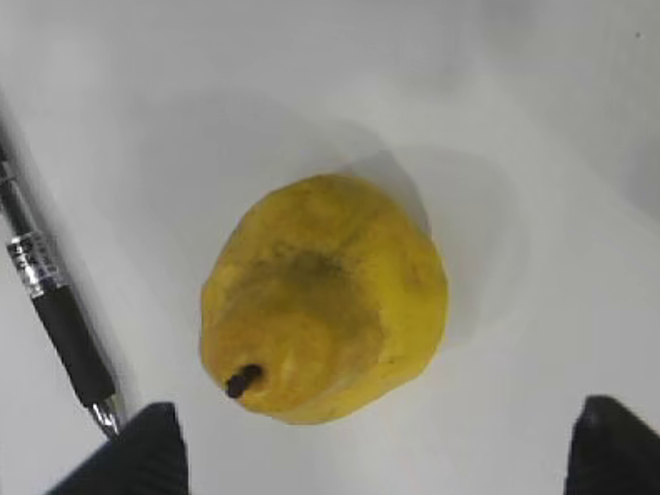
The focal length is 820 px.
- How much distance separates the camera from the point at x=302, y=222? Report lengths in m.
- Maybe 0.220m.
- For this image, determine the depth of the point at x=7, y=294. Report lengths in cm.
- 27.3cm.
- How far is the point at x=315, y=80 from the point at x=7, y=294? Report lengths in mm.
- approx 121mm
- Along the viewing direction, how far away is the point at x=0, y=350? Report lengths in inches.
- Estimated at 10.8in.
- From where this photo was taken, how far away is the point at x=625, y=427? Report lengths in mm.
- Around 103mm.
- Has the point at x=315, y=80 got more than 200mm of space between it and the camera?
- yes
